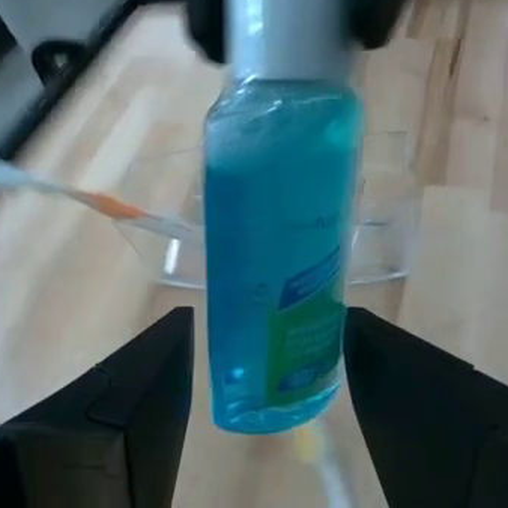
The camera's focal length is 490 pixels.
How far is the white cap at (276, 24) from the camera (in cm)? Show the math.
Real span ≈ 2.0 cm
Edge pixels: (226, 24), (347, 24)
Span in the image = 347 − 226 = 121 px
Depth = focal length × real span / span in the image = 490 × 2.0 / 121 = 8.1 cm
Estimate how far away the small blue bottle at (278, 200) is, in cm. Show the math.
Real span ≈ 2.6 cm
Edge pixels: (205, 200), (353, 200)
Span in the image = 353 − 205 = 148 px
Depth = focal length × real span / span in the image = 490 × 2.6 / 148 = 8.6 cm
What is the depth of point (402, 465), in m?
0.08
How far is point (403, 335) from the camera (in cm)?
9.1
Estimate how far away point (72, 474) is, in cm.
4.5
